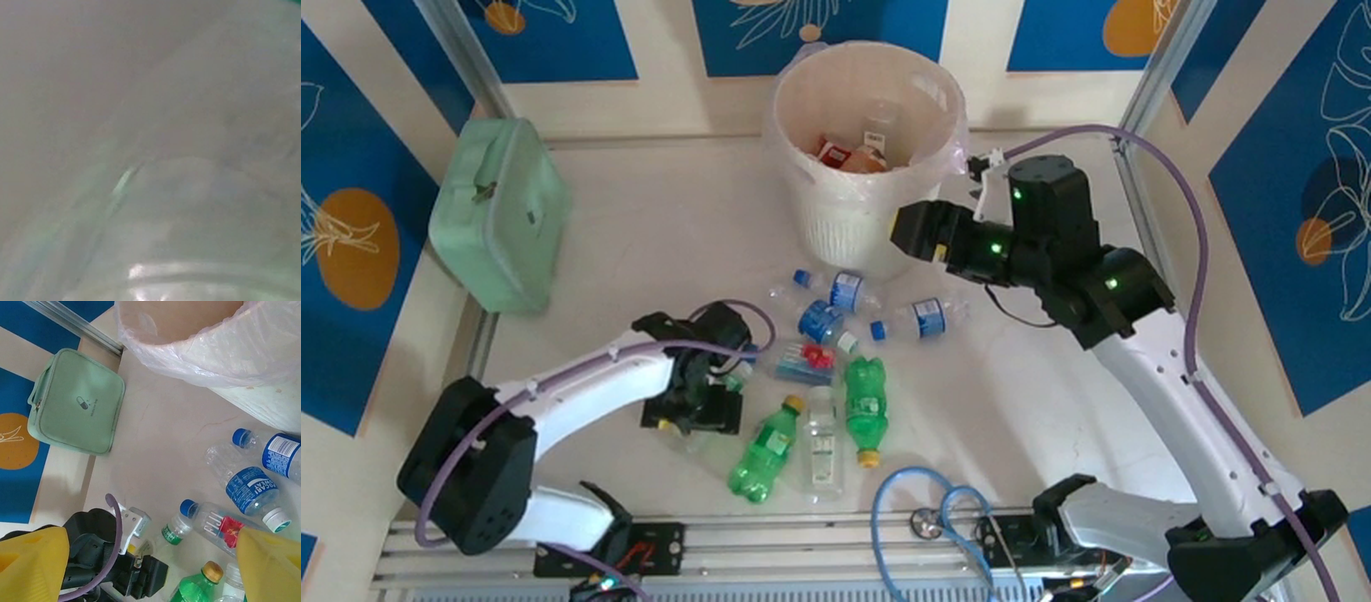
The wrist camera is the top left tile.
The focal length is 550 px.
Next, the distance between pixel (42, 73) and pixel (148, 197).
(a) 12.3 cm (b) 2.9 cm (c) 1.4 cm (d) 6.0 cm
b
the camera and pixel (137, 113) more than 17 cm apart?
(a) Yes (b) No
b
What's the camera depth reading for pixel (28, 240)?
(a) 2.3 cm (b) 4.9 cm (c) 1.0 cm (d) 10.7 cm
d
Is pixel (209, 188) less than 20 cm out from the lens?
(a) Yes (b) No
a
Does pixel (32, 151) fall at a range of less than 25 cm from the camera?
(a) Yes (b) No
a
